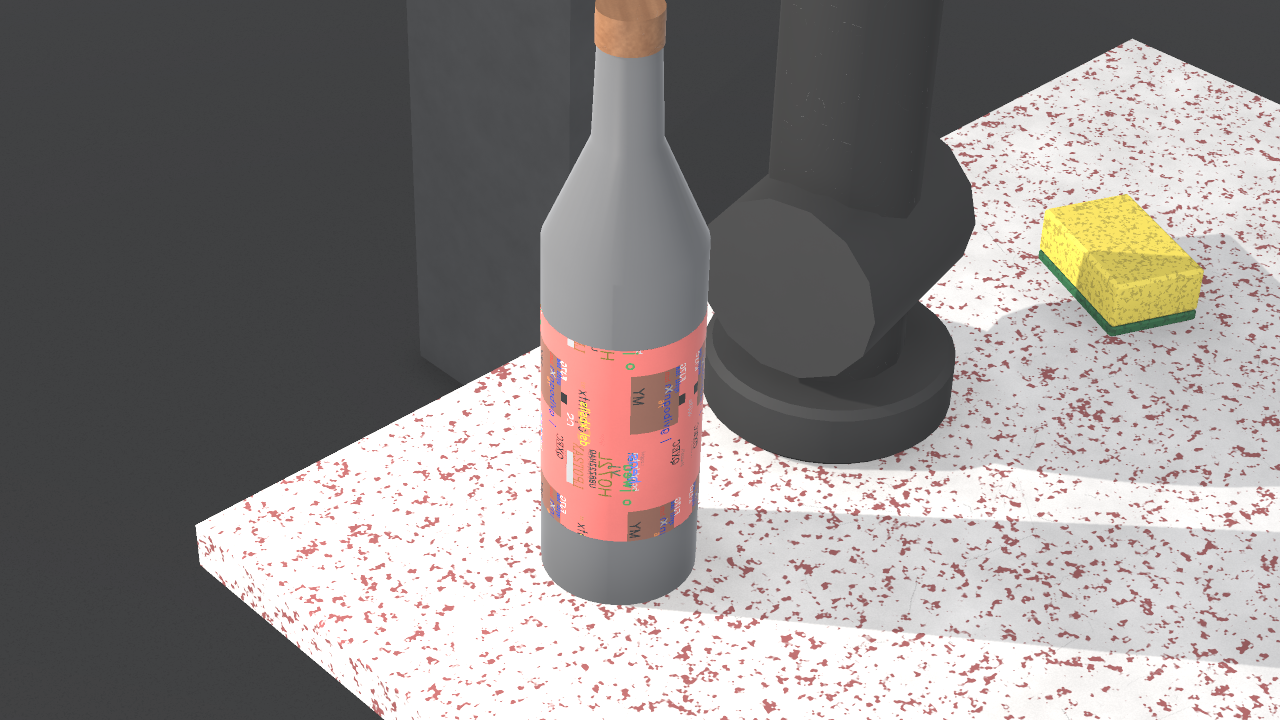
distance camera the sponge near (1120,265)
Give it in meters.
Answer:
1.32
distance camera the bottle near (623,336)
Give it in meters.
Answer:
1.04
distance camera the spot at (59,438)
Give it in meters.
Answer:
2.70
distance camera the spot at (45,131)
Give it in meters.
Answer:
3.25
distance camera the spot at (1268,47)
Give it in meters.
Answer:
3.53
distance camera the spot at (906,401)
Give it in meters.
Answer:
1.22
